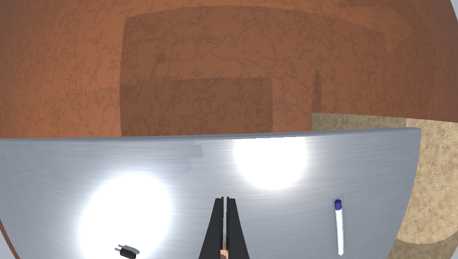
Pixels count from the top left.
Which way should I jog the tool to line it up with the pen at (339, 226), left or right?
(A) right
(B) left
(A)

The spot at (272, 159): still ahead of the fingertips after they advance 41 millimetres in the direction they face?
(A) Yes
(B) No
(A)

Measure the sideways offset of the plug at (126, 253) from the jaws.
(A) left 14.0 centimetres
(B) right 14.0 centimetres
(A)

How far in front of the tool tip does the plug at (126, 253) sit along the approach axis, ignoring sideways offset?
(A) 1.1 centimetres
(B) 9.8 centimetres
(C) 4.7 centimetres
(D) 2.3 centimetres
(D)

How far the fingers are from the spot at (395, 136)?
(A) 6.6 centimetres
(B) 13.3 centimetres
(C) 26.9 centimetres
(C)

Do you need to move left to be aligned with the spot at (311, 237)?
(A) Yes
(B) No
(B)

